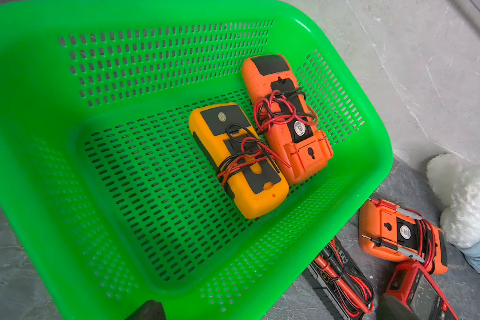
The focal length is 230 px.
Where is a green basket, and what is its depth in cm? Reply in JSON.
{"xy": [51, 131], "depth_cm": 19.9}
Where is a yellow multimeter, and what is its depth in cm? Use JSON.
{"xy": [238, 159], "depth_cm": 24.8}
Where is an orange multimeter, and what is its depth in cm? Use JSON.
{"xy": [285, 117], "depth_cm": 29.4}
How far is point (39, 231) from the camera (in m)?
0.123
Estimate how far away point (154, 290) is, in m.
0.212
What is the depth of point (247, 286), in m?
0.182
